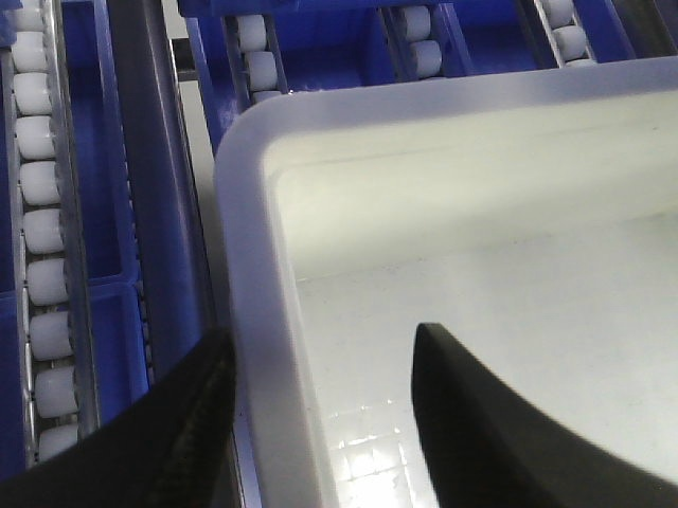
**What is the depth separation between the bin at pixel (477, 211) and the spot at pixel (43, 243), the farther of the two?
(1) 3.4 cm
(2) 1.6 cm
(3) 0.7 cm
(4) 7.4 cm**
(4) 7.4 cm

**Can you estimate how far the bin at pixel (477, 211) is from the spot at pixel (43, 243)?
(1) 26.6 cm
(2) 43.4 cm
(3) 70.8 cm**
(1) 26.6 cm

**Which one is less deep in the scene, the spot at pixel (532, 51) or the spot at pixel (161, 309)?
(1) the spot at pixel (161, 309)
(2) the spot at pixel (532, 51)**
(1) the spot at pixel (161, 309)

**checking depth order, the spot at pixel (482, 178) or the spot at pixel (273, 216) nearer the camera?
(1) the spot at pixel (482, 178)
(2) the spot at pixel (273, 216)**
(2) the spot at pixel (273, 216)

**For this image, is the spot at pixel (345, 309) less than 20 cm away from the camera?
(1) No
(2) Yes**
(1) No

**How far is the spot at pixel (273, 216) located from the spot at pixel (482, 178)?
(1) 10.9 cm
(2) 31.5 cm
(3) 22.1 cm
(4) 15.5 cm**
(1) 10.9 cm

**Depth reading at the spot at pixel (392, 422)?
(1) 21.2 cm
(2) 13.6 cm
(3) 32.9 cm
(4) 8.8 cm**
(3) 32.9 cm

